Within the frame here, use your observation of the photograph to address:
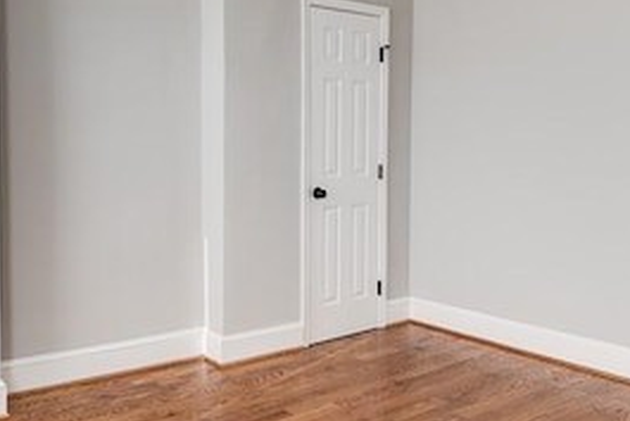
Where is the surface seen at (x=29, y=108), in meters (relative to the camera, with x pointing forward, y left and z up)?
(3.29, 1.42, 0.51)

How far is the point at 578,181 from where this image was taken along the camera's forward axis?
4065 millimetres

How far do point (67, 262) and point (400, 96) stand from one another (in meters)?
2.48

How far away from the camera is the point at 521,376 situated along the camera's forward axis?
3944 millimetres

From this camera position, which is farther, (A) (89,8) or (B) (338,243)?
(B) (338,243)

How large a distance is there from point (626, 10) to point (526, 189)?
3.77ft

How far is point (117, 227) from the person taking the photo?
3694mm

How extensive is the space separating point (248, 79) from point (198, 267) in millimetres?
1128

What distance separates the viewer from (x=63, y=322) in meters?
3.53

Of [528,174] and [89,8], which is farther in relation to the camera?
[528,174]

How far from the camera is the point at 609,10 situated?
3.84 meters

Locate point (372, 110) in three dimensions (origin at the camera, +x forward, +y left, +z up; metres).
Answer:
(4.59, -0.36, 0.67)

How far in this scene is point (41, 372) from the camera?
3.45 m

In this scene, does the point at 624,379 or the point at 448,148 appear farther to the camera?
the point at 448,148

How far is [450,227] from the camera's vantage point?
4.73m

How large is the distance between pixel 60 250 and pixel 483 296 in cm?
262

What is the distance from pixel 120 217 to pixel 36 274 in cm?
52

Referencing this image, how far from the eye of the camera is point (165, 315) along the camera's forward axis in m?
3.93

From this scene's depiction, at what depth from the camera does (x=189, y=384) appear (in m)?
3.66

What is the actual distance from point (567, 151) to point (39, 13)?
118 inches

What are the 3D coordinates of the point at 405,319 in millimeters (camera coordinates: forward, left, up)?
(4966, -605, -734)
